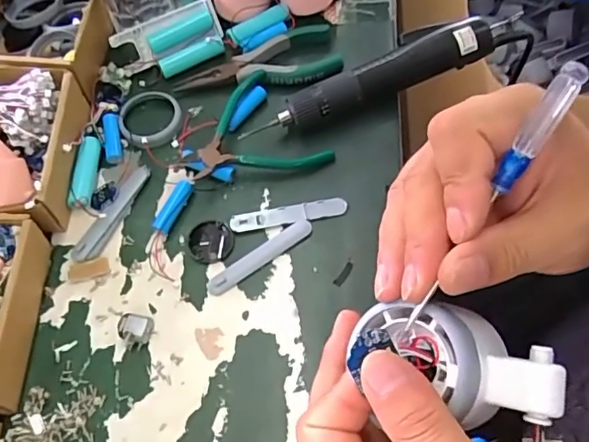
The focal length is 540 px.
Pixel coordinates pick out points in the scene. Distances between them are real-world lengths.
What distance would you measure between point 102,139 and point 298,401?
0.292m

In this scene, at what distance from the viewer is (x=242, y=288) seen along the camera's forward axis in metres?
0.419

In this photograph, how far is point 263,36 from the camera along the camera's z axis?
52.7cm

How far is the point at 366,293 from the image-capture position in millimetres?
413

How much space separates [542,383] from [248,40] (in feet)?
1.377

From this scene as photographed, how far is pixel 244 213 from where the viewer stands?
44.3 centimetres

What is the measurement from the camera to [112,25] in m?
0.539

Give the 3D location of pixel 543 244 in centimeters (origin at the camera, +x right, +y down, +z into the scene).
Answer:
(10.0, 1.0, 21.7)

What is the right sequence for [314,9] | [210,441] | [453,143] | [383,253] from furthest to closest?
[314,9]
[210,441]
[383,253]
[453,143]

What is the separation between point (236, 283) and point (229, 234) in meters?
0.043

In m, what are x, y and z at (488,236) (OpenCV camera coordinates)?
(0.076, 0.006, 0.213)

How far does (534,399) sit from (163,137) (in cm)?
37.7

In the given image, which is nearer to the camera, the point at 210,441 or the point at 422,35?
the point at 210,441

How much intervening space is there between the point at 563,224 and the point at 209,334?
0.875 feet

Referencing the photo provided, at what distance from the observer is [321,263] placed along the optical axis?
42.5cm

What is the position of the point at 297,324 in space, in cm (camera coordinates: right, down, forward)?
(0.2, 7.8, 40.3)

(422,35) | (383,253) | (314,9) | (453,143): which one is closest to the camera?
(453,143)

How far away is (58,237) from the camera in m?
0.449

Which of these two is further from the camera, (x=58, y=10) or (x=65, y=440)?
(x=58, y=10)

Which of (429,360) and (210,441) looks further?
(210,441)

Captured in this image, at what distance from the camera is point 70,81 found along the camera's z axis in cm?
46.6

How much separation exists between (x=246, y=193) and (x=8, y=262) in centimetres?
19.0

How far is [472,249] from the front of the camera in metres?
0.210
